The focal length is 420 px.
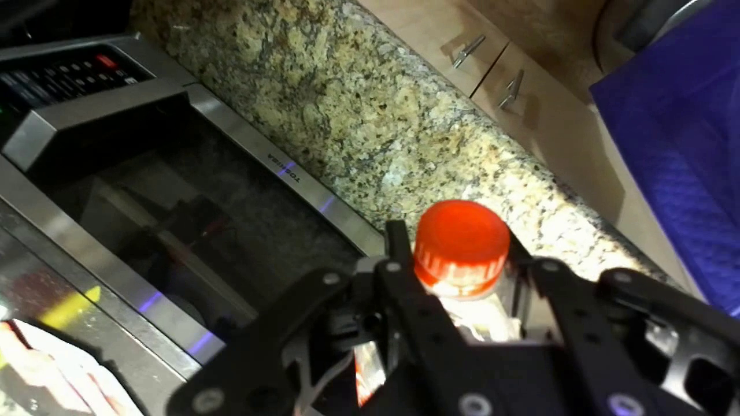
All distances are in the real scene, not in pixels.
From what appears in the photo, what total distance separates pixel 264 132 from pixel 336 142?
0.10m

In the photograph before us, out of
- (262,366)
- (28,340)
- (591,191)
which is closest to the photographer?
(262,366)

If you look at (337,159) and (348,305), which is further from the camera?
(337,159)

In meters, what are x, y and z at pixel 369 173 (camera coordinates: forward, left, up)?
(0.526, 0.004, 0.044)

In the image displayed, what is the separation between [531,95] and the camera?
2.633 feet

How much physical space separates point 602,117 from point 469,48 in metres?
0.21

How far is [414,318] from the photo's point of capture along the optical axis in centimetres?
9.5

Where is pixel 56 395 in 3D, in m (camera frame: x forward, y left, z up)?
(0.426, 0.316, -0.187)

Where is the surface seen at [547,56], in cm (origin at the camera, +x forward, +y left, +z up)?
(115.9, -47.8, 41.8)

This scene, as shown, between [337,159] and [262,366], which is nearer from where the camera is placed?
[262,366]

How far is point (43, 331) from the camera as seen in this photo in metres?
0.38

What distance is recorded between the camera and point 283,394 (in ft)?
0.27

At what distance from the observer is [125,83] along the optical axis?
0.45m

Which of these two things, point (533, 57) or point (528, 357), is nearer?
point (528, 357)

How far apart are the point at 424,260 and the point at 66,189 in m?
0.35

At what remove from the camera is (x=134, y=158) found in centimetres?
41.7

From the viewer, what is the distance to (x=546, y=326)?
10.6cm

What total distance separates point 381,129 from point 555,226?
0.22 m

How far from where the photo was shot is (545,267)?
128 millimetres

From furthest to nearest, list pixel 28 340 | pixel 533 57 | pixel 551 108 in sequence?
pixel 533 57 > pixel 551 108 > pixel 28 340

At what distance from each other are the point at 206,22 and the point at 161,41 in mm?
82

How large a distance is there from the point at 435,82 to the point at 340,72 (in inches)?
4.28

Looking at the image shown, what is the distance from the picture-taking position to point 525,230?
485mm
